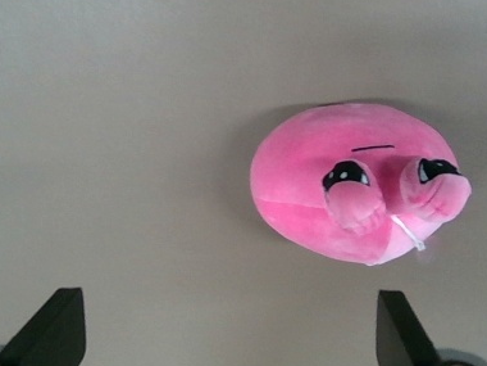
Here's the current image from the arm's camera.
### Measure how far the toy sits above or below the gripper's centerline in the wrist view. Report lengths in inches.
up by 0.3

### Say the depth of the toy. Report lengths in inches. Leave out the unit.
13.9

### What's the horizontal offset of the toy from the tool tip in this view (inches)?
right by 3.0

